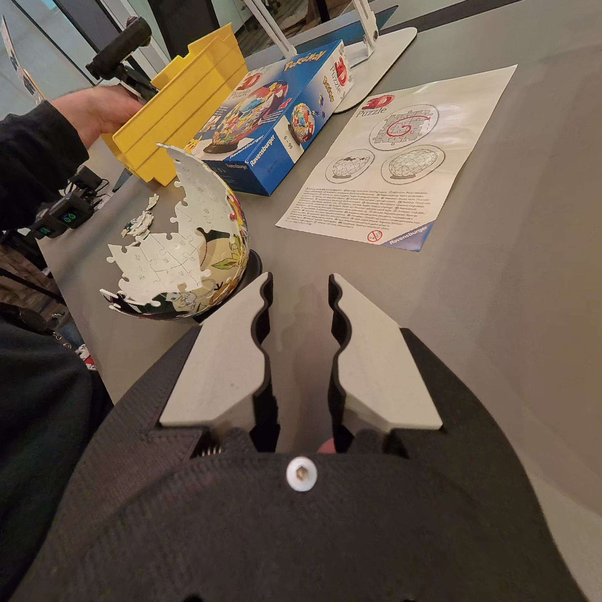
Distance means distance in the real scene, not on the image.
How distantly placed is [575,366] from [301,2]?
18.487ft

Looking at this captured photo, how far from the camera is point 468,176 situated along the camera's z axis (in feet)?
0.626

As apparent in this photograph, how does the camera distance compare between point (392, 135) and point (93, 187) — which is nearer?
point (392, 135)

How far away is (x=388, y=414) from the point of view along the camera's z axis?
0.065 m

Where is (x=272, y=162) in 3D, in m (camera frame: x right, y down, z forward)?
(-0.033, -0.157, 0.287)

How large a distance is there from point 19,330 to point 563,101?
1.706ft

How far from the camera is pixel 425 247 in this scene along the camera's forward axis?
0.179m

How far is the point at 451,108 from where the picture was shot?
23.6 cm

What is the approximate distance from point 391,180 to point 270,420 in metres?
0.220

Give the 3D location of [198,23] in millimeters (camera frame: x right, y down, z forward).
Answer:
(-414, -1126, 1026)

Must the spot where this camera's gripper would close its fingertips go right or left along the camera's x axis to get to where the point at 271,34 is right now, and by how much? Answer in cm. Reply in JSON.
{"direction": "left", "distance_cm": 4.5}

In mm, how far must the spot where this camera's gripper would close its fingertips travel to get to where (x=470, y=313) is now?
100

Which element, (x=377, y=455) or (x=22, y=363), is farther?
(x=22, y=363)

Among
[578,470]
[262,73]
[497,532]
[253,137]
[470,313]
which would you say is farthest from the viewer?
[262,73]

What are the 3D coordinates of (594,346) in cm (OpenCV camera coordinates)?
(13.5, 2.1, 11.6)

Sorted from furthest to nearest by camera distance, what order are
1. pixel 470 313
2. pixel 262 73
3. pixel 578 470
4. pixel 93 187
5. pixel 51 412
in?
1. pixel 93 187
2. pixel 262 73
3. pixel 51 412
4. pixel 470 313
5. pixel 578 470

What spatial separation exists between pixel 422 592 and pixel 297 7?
5.535 meters

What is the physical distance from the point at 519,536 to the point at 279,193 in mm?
310

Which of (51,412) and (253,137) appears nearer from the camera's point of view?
(51,412)

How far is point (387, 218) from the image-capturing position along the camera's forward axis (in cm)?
20.7

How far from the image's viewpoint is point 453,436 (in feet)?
0.198

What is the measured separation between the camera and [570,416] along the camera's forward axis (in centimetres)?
10.9

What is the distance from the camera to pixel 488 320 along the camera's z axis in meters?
0.140

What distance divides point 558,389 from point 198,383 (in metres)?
0.153

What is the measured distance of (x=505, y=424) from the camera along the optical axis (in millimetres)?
116

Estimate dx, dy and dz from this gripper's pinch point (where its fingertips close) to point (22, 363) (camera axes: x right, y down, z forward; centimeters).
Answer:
(-24.7, 7.0, 7.1)

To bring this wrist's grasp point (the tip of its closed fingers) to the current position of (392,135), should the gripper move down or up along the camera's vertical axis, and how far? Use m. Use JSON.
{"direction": "up", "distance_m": 0.153}
